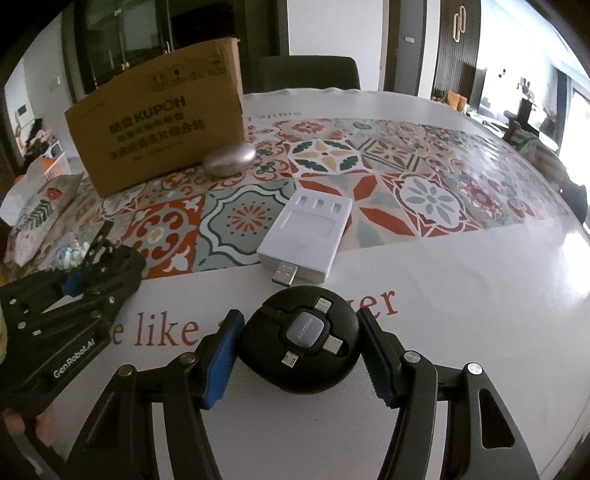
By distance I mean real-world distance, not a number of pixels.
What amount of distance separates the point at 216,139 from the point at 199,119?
34 mm

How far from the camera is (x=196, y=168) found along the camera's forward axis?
249 mm

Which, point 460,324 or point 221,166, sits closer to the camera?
point 460,324

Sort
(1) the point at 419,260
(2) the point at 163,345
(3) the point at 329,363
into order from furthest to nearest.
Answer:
(1) the point at 419,260 > (2) the point at 163,345 > (3) the point at 329,363

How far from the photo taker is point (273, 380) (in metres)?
0.09

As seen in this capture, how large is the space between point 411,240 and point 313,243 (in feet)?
0.28

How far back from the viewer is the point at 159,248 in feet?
0.56

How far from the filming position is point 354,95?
478 mm

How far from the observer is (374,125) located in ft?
1.07

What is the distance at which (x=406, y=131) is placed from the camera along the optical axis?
0.32m

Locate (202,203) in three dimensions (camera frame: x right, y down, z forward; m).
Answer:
(-0.093, -0.049, 0.204)

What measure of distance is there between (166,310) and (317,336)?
110mm

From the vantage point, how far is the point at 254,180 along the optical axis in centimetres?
22.5

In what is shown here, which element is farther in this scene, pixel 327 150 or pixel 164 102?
pixel 327 150

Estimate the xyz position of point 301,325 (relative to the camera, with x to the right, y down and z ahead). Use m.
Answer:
(0.001, 0.030, 0.094)

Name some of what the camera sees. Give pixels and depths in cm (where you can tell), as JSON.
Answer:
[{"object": "round black cable reel", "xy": [301, 342]}, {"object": "white USB hub", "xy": [306, 231], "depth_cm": 15.5}]

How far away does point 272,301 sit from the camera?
10.5 centimetres

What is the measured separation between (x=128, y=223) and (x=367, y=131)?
13.90 inches
